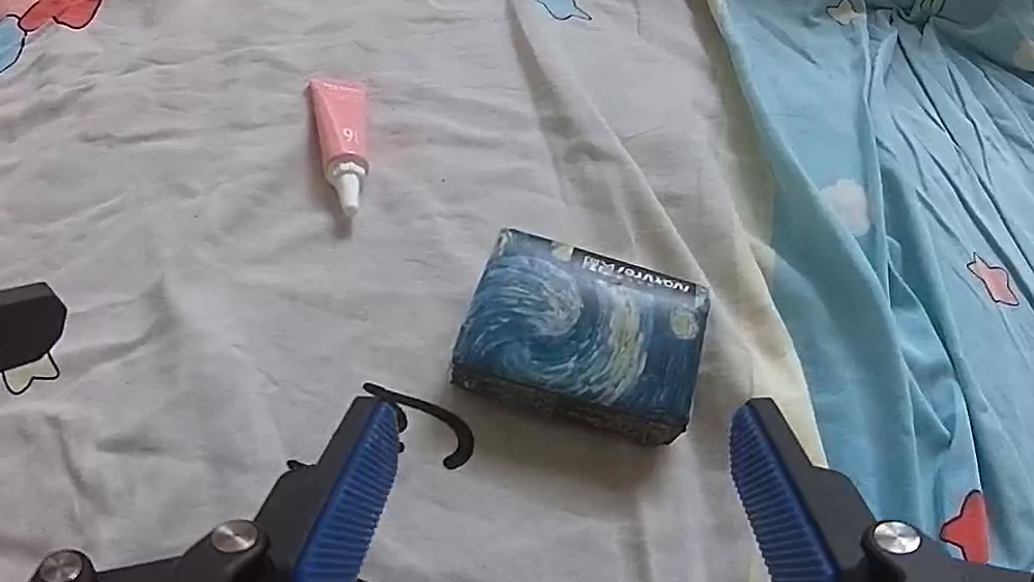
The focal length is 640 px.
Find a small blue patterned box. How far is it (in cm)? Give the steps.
Position in the image: (574, 335)
Edges: (470, 304), (697, 370)
Apparent size = √((697 - 470)² + (370 - 304)²) = 236 px
True size ≈ 6.3 cm
Depth = focal length · true size / apparent size = 640 · 6.3 / 236 = 17.1 cm
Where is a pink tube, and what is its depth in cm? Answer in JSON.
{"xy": [340, 100], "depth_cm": 22.5}
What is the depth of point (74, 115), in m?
0.208
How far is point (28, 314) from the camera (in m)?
0.094
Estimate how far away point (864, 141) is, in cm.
26.1
